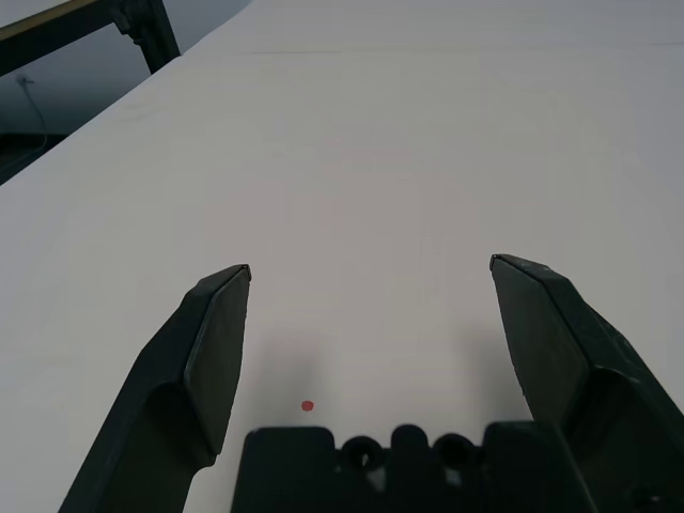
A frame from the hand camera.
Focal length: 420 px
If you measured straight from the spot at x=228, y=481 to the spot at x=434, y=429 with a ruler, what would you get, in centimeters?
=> 6.9 centimeters.
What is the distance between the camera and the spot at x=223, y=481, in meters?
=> 0.128 meters.
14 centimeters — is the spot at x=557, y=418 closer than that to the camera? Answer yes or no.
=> Yes.
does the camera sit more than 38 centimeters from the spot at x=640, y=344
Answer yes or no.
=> No.
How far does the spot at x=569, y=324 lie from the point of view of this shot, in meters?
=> 0.084 meters.
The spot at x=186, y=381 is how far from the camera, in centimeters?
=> 8.0 centimeters.
